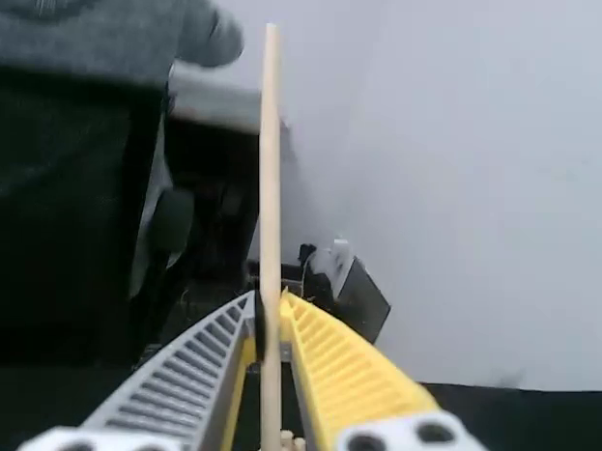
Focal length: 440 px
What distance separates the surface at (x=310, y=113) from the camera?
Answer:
146.8 cm
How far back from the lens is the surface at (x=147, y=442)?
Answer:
6.9 cm
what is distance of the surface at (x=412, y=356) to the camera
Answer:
110.5 cm
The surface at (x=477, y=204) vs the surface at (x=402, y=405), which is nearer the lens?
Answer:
The surface at (x=402, y=405)
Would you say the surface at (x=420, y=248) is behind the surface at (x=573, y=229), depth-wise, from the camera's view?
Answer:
Yes
